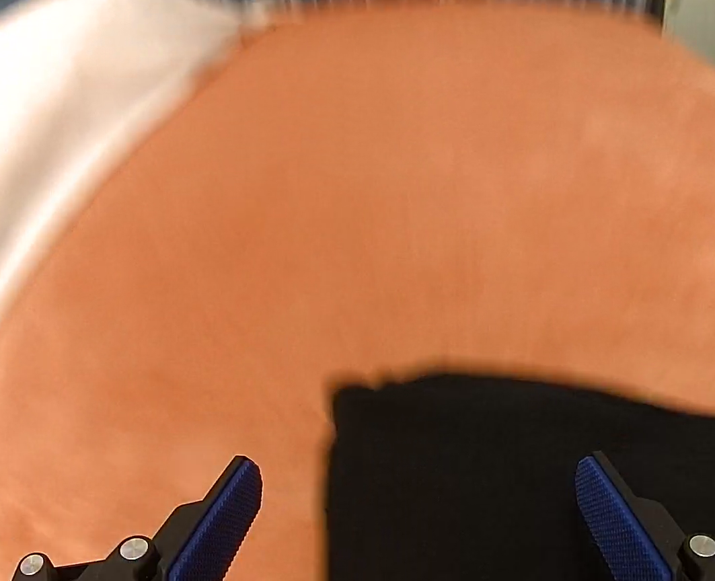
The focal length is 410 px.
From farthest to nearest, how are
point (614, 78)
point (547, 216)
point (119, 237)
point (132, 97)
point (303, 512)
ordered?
point (132, 97) → point (614, 78) → point (119, 237) → point (547, 216) → point (303, 512)

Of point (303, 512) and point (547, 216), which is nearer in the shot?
point (303, 512)

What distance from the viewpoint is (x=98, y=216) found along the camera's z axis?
0.408m

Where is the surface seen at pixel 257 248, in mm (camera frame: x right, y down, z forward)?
(-74, -32, 301)

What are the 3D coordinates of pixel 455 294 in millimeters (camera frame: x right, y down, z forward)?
(56, 2, 236)

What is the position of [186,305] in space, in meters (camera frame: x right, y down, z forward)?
(-0.122, 0.008, 0.279)

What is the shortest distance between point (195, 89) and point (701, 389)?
0.800 metres

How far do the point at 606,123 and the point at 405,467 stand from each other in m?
0.395

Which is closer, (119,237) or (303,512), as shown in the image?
(303,512)

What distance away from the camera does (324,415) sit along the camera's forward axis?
0.207m

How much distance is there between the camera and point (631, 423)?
15.4 cm

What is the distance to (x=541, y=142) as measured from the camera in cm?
33.4

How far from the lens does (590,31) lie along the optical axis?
0.644 m

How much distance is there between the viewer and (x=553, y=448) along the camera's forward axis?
151 mm

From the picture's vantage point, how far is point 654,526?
0.062m

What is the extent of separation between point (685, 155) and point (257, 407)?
0.435m

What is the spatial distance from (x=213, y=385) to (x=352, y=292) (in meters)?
0.101

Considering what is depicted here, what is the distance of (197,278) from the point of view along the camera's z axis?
0.968 ft

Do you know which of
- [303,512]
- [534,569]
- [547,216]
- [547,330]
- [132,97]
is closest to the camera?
[534,569]

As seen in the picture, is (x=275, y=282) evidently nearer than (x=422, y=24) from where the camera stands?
Yes

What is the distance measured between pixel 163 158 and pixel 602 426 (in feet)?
1.707

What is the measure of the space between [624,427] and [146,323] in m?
0.304

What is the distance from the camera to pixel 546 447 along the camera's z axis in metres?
0.152
